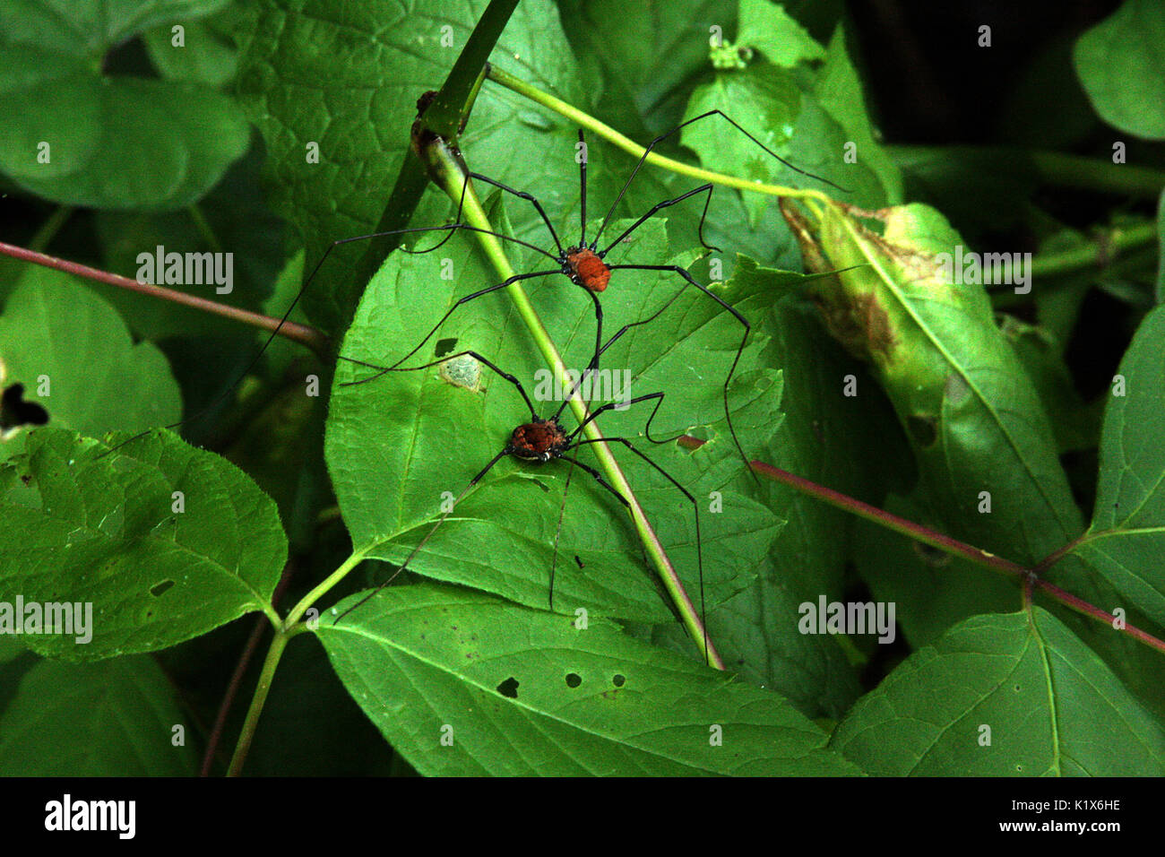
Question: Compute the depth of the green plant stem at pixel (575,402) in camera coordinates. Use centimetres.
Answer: The depth is 16.2 centimetres.

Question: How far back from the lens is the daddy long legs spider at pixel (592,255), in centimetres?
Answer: Approximately 17.0 centimetres.

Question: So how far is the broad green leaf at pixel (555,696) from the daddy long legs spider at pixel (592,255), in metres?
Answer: Close to 0.059 metres.

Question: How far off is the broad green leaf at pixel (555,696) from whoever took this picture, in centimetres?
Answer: Roughly 15.0 centimetres from the viewpoint.

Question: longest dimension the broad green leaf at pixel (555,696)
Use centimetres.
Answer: Roughly 6.5 centimetres.

